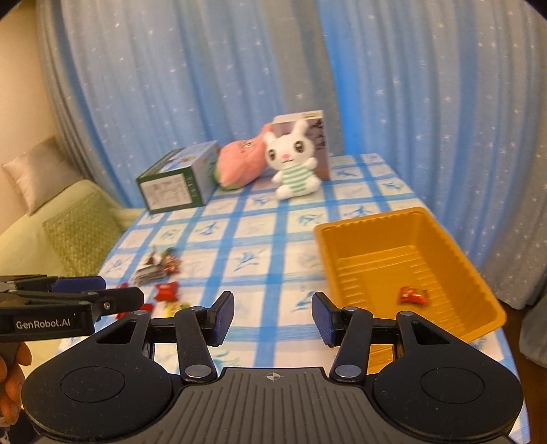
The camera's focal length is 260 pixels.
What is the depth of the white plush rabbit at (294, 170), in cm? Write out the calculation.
Actual size ≈ 15.6 cm
Edge pixels: (285, 134), (301, 195)
Size in the image = √((301 − 285)² + (195 − 134)²) = 63 px
Depth = focal length × actual size / size in the image = 260 × 15.6 / 63 = 64.4 cm
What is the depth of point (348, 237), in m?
0.429
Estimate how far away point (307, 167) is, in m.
0.600
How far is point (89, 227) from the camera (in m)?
1.099
